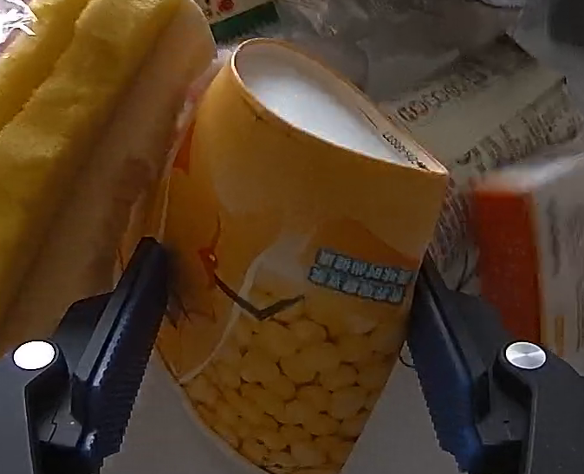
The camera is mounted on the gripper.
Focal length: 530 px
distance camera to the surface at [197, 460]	135 mm.
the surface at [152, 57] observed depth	105 mm.
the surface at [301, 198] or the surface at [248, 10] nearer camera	The surface at [301, 198].
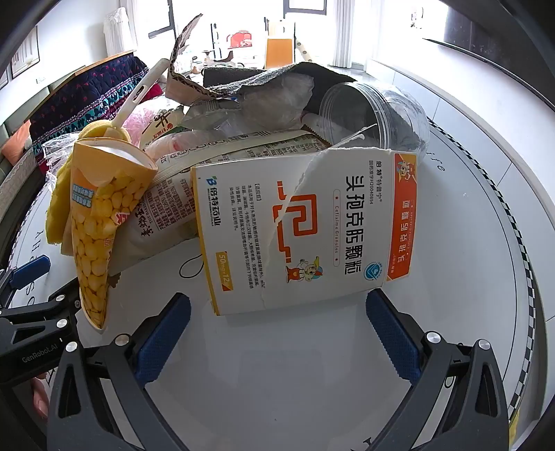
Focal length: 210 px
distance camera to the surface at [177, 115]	168 mm.
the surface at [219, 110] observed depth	139 mm.
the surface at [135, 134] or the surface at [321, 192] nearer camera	The surface at [321, 192].
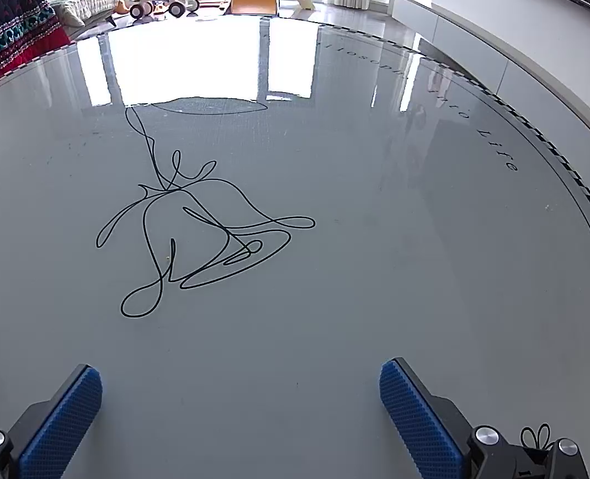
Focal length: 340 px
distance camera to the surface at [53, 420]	59 mm.
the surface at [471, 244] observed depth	168 mm.
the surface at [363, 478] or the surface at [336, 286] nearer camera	The surface at [363, 478].
